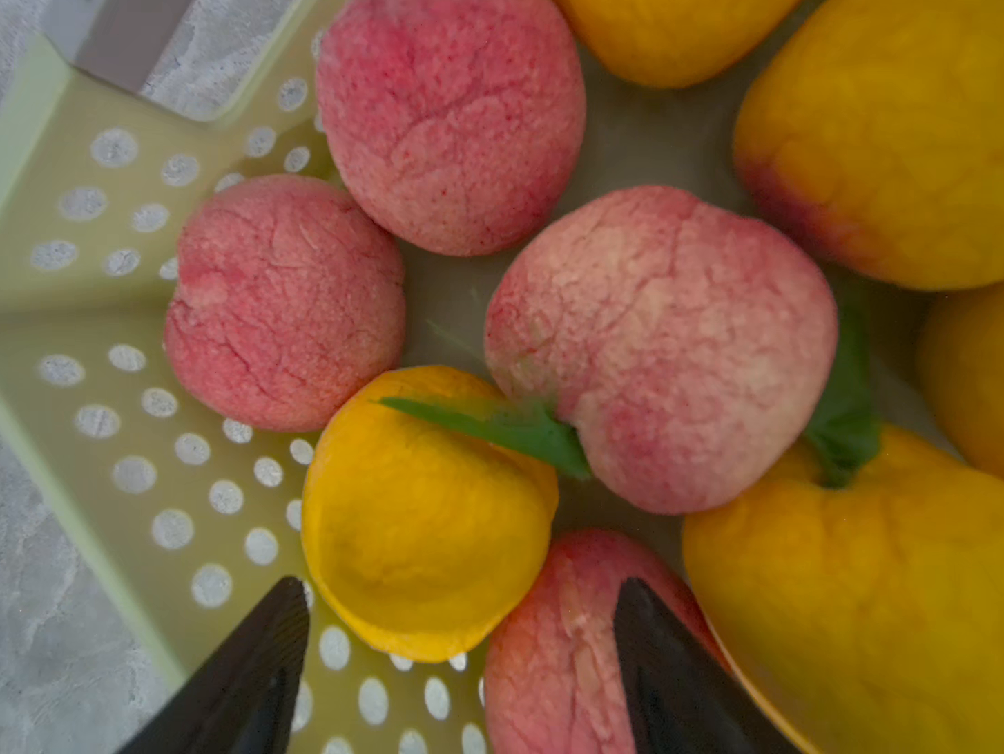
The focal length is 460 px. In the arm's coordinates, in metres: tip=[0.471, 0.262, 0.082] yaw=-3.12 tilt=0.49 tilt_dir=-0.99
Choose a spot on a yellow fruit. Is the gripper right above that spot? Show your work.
Yellow fruit: at (427, 513)
Spot straight below the gripper: (473, 592)
Error right in the picture ≈ -0.010 m
Error up in the picture ≈ 0.016 m
Picture right, in the arm's axes = (cos(yaw), sin(yaw)) = (cos(-3.12), sin(-3.12)) = (-1.000, -0.022)
Picture up, in the arm's axes = (-sin(yaw), cos(yaw)) = (0.022, -1.000)
Move = error right * picture right + error up * picture up = -0.010 * (-1.000, -0.022) + 0.016 * (0.022, -1.000) = (0.010, -0.016) m
Target = tip + move = (0.471, 0.262) + (0.010, -0.016) = (0.481, 0.246) m
Length of the move = sqrt(0.010^2 + (-0.016)^2) = 0.019 m
Lined up (within 0.02 m)? 0.019 < 0.02, so yes
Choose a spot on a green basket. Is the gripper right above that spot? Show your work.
Green basket: at (68, 298)
Spot straight below the gripper: (473, 592)
Error right in the picture ≈ -0.102 m
Error up in the picture ≈ 0.058 m
Picture right, in the arm's axes = (cos(yaw), sin(yaw)) = (cos(-3.12), sin(-3.12)) = (-1.000, -0.022)
Picture up, in the arm's axes = (-sin(yaw), cos(yaw)) = (0.022, -1.000)
Move = error right * picture right + error up * picture up = -0.102 * (-1.000, -0.022) + 0.058 * (0.022, -1.000) = (0.103, -0.056) m
Target = tip + move = (0.471, 0.262) + (0.103, -0.056) = (0.574, 0.206) m
Length of the move = sqrt(0.103^2 + (-0.056)^2) = 0.117 m
Lined up (within 0.02 m)? 0.117 >= 0.02, so no
